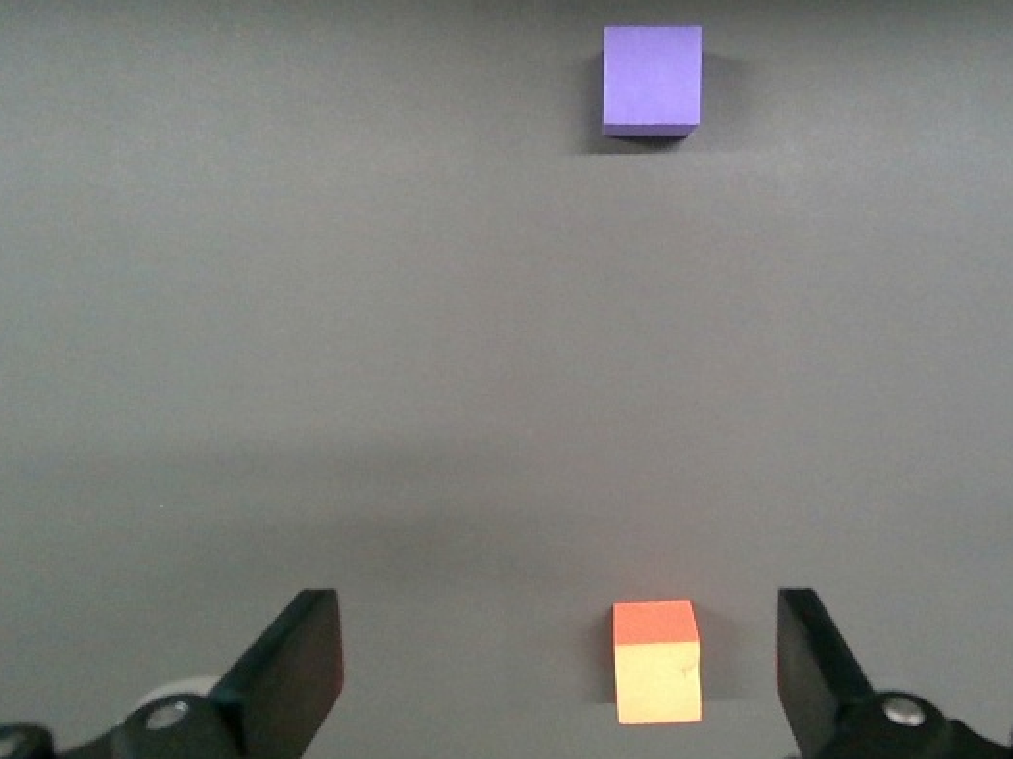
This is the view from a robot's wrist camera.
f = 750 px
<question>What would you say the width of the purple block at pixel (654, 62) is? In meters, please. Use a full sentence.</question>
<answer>The physical width of the purple block at pixel (654, 62) comes out to 0.061 m.</answer>
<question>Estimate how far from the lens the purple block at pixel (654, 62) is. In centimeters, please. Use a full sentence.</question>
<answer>Measured from the camera, the purple block at pixel (654, 62) is 46.9 cm away.</answer>
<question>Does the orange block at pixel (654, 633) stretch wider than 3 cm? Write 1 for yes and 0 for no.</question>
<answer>1</answer>
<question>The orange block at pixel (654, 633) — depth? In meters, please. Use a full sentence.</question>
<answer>The camera sees the orange block at pixel (654, 633) at a depth of 0.541 m.</answer>
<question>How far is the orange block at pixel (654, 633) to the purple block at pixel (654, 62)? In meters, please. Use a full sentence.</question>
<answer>Measured in 3D, the distance from the orange block at pixel (654, 633) to the purple block at pixel (654, 62) is 0.395 m.</answer>
